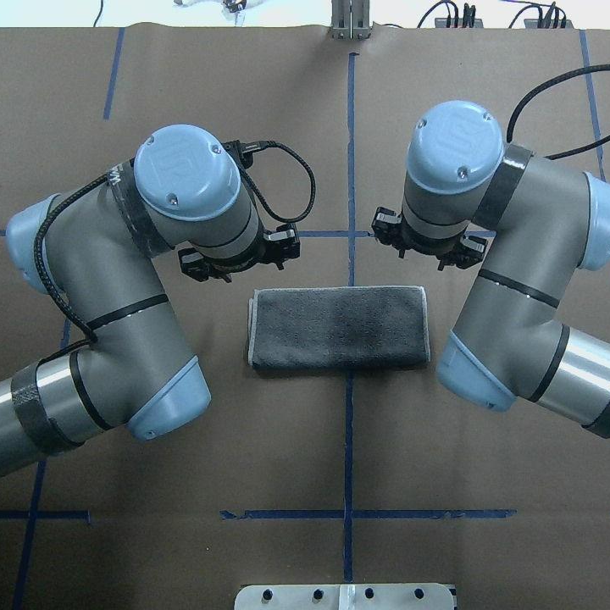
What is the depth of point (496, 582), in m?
0.73
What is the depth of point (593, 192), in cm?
48.7
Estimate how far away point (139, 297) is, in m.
0.49
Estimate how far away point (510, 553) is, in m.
0.74
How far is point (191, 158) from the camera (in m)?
0.47
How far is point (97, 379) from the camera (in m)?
0.48
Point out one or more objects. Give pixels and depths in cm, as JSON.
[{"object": "aluminium frame post", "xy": [350, 19], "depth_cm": 98.9}]
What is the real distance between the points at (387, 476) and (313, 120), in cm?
57.5
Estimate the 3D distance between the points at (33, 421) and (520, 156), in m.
0.45
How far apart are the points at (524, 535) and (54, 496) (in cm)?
60.3
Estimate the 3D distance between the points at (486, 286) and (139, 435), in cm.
32.1
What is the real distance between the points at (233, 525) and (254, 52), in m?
0.77
